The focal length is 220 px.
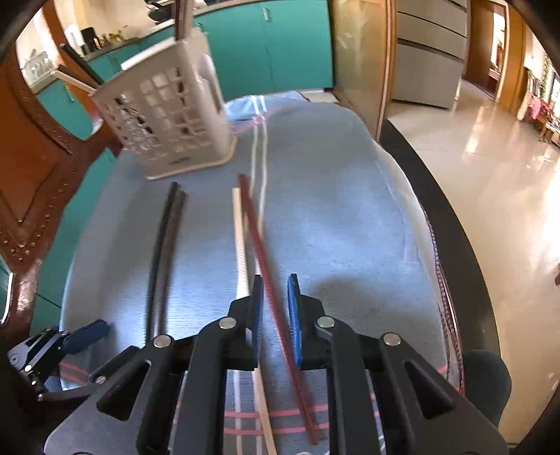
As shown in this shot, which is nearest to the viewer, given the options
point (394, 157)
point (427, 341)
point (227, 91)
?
point (427, 341)

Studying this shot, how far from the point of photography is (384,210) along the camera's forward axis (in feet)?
0.545

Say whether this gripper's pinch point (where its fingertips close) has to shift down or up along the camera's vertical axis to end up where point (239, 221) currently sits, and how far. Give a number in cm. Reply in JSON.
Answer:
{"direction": "up", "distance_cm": 4.1}

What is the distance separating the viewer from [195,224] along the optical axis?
0.657 feet

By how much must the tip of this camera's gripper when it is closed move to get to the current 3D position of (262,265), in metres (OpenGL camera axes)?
(-0.012, 0.007, -0.034)

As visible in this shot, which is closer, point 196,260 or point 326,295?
point 326,295

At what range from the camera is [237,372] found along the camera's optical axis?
4.71 inches

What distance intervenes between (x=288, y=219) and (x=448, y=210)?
83.7cm

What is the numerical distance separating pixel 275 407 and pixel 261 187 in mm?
190

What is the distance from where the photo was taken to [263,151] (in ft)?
0.794

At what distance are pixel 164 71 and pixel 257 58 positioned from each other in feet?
4.515

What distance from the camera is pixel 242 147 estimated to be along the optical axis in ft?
0.851

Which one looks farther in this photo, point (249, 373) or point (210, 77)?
point (210, 77)

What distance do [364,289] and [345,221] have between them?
2.30 inches

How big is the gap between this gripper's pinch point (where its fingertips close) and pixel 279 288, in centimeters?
2.4

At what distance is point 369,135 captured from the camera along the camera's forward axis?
0.721 feet

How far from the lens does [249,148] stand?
25.4 cm

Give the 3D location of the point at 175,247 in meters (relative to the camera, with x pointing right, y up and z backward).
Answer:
(-0.096, -0.019, -0.187)

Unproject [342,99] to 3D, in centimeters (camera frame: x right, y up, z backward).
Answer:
(43.1, 83.6, -118.6)

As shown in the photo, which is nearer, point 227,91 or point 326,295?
point 326,295

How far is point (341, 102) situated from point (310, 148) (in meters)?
1.296

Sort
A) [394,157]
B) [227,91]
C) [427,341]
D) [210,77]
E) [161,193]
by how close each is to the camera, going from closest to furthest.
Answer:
[427,341] < [210,77] < [161,193] < [394,157] < [227,91]

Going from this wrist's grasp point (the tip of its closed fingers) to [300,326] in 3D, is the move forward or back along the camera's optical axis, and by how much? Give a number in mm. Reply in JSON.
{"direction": "back", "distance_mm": 50}

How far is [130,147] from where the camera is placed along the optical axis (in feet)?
0.715

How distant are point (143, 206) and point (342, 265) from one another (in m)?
0.238

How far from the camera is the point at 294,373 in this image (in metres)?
0.115

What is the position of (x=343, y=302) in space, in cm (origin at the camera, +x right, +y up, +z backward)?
(4.5, -5.1, -13.5)
